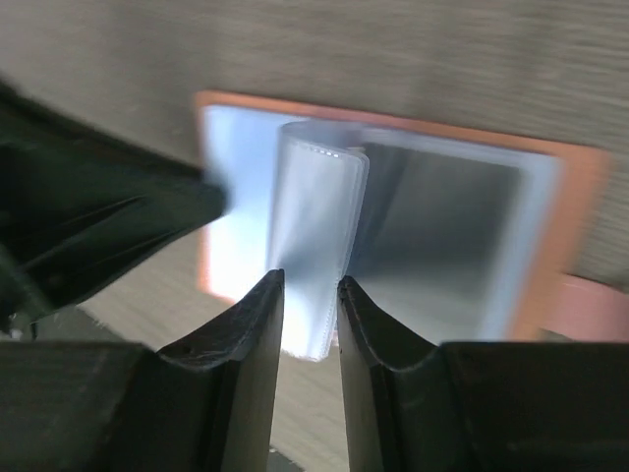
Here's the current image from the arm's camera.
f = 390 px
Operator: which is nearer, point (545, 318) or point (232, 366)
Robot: The nearer one is point (232, 366).
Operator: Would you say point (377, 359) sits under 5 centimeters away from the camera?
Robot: no
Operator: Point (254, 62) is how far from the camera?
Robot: Its depth is about 15.8 centimeters.
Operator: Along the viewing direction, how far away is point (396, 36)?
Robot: About 12.8 centimeters from the camera.
